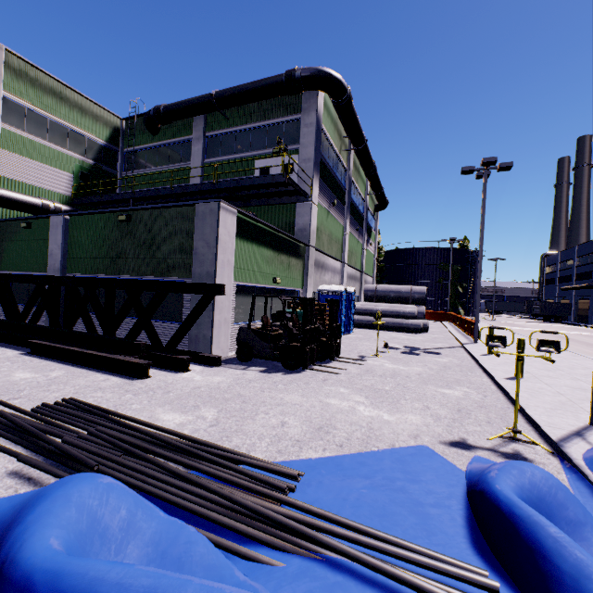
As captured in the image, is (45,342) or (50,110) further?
(50,110)

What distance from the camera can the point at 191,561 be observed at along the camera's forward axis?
2.26 metres

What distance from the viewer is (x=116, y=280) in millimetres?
9688

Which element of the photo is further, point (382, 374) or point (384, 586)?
point (382, 374)

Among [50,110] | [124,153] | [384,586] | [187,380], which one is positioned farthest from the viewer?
[124,153]

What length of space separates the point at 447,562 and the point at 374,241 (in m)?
38.6

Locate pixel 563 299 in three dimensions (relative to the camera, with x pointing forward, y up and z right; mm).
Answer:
(63562, -695, 57306)

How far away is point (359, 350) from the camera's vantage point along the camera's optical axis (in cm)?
1296

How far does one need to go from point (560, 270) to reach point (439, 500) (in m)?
84.0

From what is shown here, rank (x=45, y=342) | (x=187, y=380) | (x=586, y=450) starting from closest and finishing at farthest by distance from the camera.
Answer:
(x=586, y=450) → (x=187, y=380) → (x=45, y=342)

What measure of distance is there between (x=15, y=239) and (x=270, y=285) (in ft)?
41.4

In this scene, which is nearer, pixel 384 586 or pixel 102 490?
pixel 384 586

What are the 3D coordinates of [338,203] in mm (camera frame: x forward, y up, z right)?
(22328, 7012, 3175)

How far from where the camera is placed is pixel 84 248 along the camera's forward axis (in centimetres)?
1220

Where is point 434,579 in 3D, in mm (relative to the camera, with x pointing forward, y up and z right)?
(2266, -2163, 1051)

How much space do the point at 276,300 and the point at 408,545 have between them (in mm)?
11829

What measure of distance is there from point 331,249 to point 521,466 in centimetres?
1875

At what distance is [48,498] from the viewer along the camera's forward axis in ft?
7.48

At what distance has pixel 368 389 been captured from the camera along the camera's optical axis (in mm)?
7461

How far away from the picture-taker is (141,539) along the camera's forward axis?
236 centimetres

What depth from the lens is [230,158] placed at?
1914cm

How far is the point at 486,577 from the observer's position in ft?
7.03

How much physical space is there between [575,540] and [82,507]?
4.20 meters
